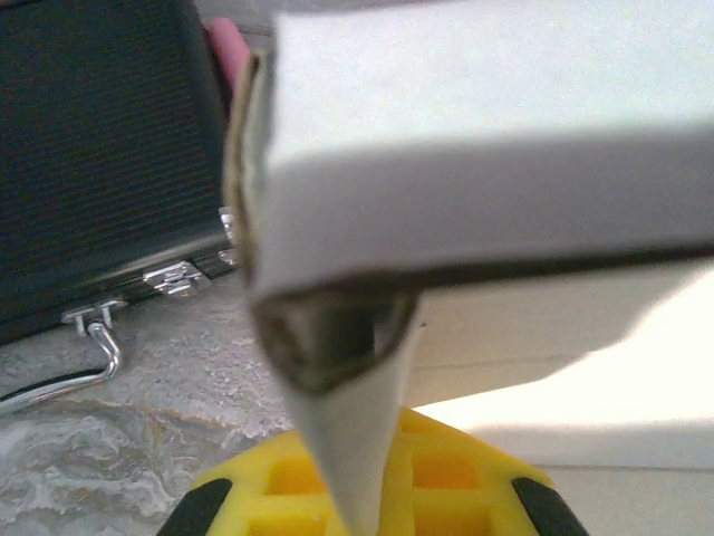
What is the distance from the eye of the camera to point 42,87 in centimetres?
24.7

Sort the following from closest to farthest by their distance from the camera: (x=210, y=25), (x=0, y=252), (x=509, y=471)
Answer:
(x=509, y=471) → (x=0, y=252) → (x=210, y=25)

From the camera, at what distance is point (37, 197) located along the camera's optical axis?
226 mm

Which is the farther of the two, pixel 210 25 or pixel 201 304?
pixel 210 25

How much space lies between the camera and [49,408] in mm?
257

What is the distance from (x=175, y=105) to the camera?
24.3 centimetres

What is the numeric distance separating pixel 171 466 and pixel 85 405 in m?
0.065

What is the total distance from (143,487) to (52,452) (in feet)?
0.190

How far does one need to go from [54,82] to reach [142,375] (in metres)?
0.178

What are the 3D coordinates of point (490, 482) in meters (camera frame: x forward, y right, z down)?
(0.061, 0.018, 0.030)

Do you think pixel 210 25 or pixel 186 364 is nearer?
pixel 186 364

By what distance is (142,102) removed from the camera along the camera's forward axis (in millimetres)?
243

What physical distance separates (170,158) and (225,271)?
2.83 inches

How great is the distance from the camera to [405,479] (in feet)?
0.209

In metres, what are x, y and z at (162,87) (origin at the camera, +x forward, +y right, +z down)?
(0.246, -0.113, -0.103)

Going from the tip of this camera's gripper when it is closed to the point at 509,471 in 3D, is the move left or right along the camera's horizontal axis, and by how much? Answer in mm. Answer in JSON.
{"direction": "right", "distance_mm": 20}

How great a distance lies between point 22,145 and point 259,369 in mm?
179

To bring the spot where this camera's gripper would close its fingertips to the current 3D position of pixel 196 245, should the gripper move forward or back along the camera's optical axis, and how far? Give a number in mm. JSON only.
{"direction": "forward", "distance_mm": 132}

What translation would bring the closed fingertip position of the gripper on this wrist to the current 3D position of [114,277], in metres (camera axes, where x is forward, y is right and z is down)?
(0.130, -0.129, -0.031)

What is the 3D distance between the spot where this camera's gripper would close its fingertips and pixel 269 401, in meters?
0.179

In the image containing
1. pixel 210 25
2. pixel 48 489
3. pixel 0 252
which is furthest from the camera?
pixel 210 25

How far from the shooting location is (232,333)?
27.0 cm

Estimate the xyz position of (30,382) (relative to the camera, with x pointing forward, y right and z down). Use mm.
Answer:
(257, -197, 68)

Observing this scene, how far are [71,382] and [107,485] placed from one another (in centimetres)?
6.2

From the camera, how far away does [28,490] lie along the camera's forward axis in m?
0.243

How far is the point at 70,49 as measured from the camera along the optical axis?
0.256 metres
